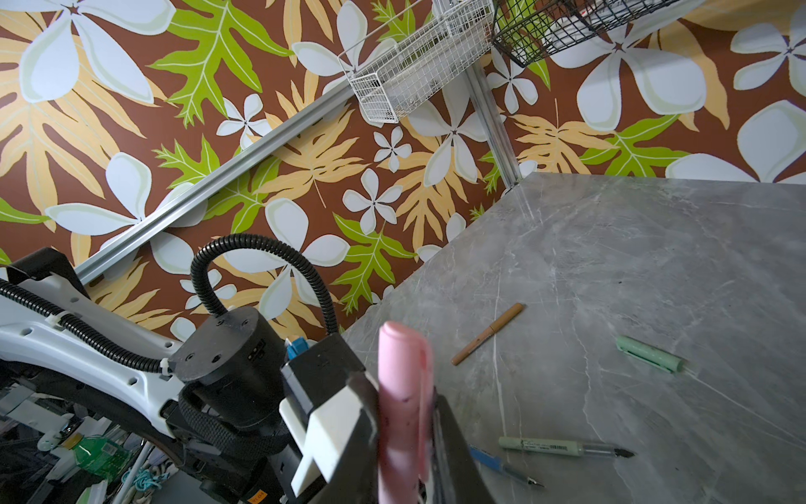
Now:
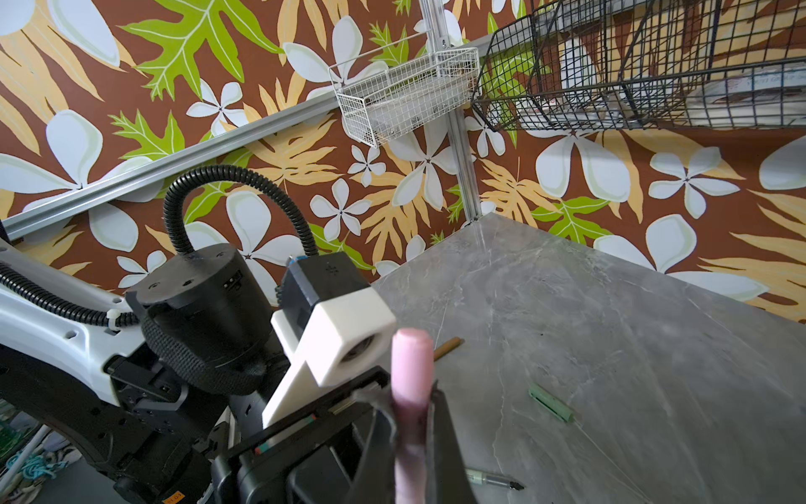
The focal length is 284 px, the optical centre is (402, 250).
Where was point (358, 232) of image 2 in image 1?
[394, 220]
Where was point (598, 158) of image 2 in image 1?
[656, 66]
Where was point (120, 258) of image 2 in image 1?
[182, 282]
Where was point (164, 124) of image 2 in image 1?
[199, 148]
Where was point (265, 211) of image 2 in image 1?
[301, 215]
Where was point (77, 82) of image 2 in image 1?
[122, 126]
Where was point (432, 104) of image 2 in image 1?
[449, 62]
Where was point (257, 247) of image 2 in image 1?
[300, 251]
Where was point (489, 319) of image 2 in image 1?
[552, 279]
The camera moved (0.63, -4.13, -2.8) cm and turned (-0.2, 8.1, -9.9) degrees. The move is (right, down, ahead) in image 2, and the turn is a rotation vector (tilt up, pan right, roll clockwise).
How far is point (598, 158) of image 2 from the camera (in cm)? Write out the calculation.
In image 1: (656, 66)
Lens distortion: small, but non-square pixels can throw off triangulation
Estimated depth ~ 48.9 cm
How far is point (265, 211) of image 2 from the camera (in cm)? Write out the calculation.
In image 1: (301, 215)
Lens distortion: small
With the camera's turn undone = (301, 215) rotated by (0.2, -8.1, 9.9) degrees = (262, 190)
Shift in y = 190 - 211 = -21 px
Pixels from centre = 190 - 250 = -60 px
Depth = (focal length * move down - pixels from centre * move ahead) / shift = (284 * (-4.13) - (-60) * (-2.8)) / (-21) = (-1172.92 - 168) / (-21) = -1340.92 / (-21) = 63.9 cm
